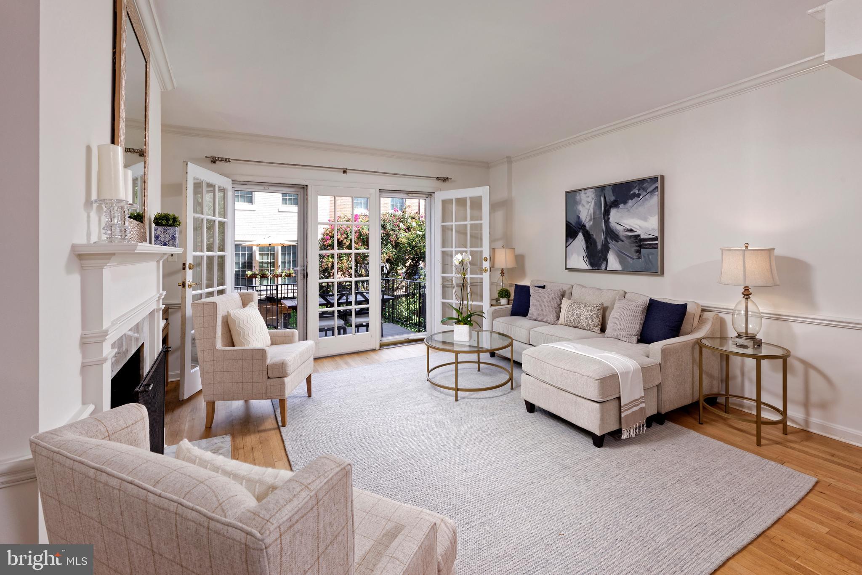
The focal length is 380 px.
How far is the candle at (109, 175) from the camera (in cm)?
139.9
